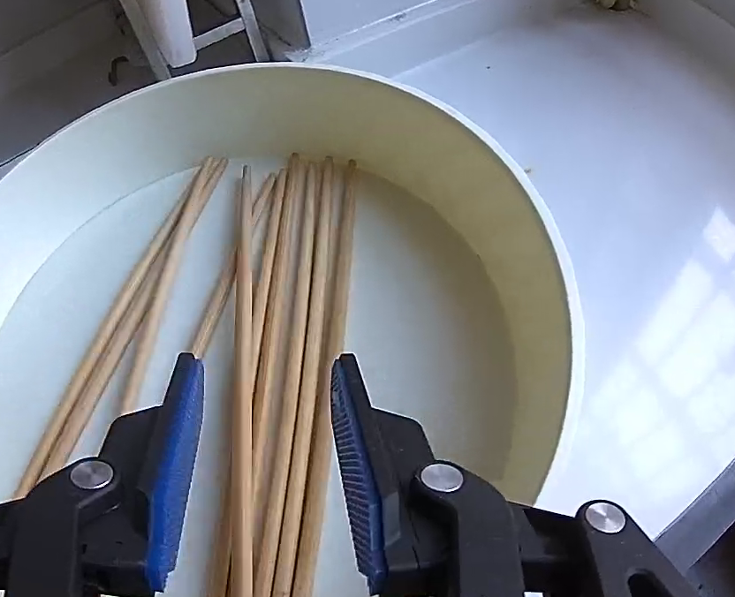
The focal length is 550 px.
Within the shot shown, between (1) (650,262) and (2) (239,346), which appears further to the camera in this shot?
(1) (650,262)

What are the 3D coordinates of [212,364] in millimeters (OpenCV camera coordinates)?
(-68, 30, 234)

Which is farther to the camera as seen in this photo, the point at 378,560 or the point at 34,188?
the point at 34,188

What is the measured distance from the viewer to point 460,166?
0.776 feet

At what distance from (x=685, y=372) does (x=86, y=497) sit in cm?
26.2

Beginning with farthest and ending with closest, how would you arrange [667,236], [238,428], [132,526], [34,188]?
[667,236] > [34,188] > [238,428] > [132,526]

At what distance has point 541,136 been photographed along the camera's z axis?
328mm

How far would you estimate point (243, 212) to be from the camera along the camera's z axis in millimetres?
276

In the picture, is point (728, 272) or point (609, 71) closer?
point (728, 272)

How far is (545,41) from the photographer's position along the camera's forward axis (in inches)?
15.08

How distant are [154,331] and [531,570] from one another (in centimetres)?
21.4

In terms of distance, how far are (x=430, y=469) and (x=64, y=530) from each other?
2.19 inches

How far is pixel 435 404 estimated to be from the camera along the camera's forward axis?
0.717ft

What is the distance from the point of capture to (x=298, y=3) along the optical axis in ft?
1.002

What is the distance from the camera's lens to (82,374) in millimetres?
231

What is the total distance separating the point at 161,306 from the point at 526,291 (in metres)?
0.168

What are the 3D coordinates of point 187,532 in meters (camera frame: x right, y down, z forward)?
(-0.067, 0.095, 0.194)

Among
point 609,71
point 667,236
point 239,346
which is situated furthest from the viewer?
point 609,71

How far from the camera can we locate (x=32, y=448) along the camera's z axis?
0.215m

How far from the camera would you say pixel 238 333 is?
0.235 meters

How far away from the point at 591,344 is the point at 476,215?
0.284 ft

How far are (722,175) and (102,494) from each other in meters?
0.374

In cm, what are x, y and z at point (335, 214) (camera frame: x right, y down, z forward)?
(-1.6, -4.2, 27.2)
